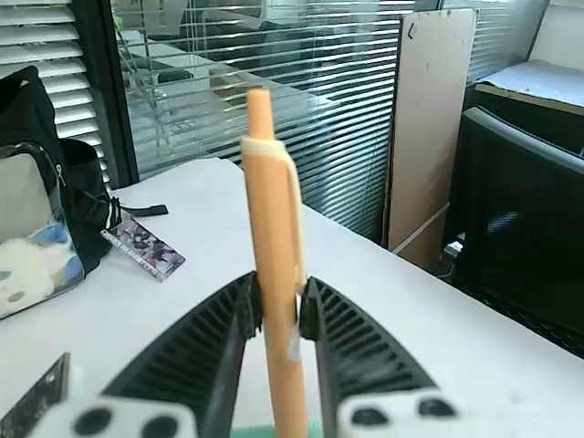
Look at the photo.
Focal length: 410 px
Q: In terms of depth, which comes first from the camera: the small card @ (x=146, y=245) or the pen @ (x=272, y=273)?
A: The pen, it seems.
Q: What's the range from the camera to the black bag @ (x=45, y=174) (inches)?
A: Estimated at 16.6 inches.
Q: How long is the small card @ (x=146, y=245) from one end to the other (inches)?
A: close to 3.7 inches
